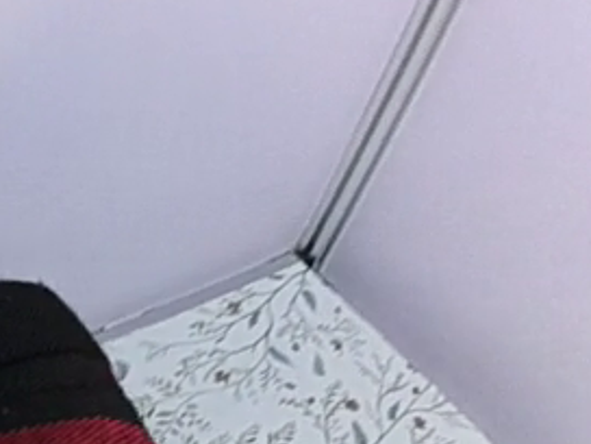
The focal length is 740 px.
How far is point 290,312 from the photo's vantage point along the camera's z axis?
73.6cm

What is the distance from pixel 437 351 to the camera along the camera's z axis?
78.6 cm

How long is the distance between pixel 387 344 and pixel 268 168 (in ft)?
0.761

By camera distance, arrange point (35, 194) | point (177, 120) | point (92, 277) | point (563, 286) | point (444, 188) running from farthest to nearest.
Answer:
point (444, 188)
point (563, 286)
point (92, 277)
point (177, 120)
point (35, 194)

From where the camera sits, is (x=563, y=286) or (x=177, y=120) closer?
(x=177, y=120)

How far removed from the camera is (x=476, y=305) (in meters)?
0.756

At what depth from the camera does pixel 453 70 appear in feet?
2.349

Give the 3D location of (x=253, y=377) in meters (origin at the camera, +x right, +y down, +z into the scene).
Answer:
(-0.036, 0.137, 0.647)

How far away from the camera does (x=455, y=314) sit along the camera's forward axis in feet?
2.539

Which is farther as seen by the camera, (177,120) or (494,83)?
(494,83)

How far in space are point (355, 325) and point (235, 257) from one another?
0.143 metres

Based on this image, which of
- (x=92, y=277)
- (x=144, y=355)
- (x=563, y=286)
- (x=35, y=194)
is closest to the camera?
(x=35, y=194)

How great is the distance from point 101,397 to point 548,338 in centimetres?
67.4

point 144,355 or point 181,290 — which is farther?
point 181,290

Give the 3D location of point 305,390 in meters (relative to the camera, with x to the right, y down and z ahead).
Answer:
(0.011, 0.152, 0.660)

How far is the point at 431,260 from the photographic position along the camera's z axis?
778 mm

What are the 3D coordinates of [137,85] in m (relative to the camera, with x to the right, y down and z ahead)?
(-0.100, -0.088, 0.463)

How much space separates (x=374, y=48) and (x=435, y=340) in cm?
31.7

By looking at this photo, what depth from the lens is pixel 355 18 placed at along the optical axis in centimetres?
61.6

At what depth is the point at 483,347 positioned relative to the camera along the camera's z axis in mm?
760

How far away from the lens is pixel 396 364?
740 mm

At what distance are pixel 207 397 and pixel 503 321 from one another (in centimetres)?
31.8

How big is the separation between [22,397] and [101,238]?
1.483 feet
